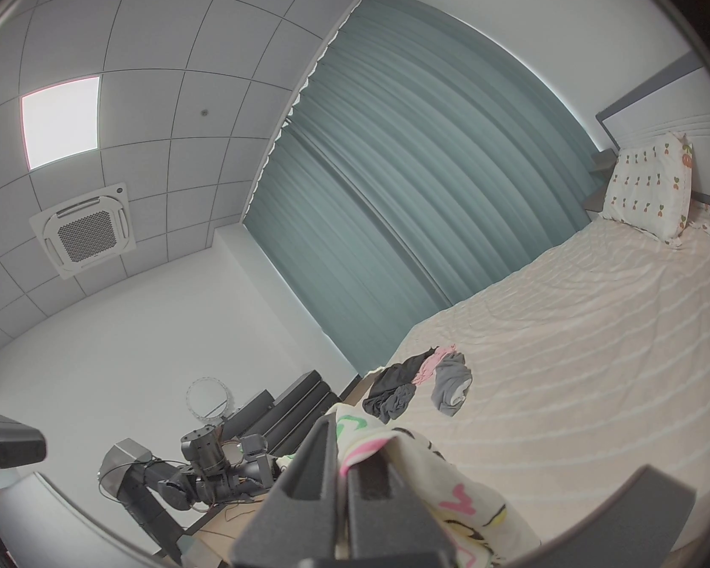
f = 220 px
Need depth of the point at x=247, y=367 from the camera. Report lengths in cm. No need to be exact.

It's about 243 cm away.

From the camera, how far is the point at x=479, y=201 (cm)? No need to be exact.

151 cm.

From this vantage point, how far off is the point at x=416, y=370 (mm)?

The depth is 1034 mm.

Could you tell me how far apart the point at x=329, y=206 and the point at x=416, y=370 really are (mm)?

Estimated: 1799 mm.

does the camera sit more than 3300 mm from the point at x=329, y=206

Nope.

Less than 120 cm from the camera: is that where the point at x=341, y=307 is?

Nope.

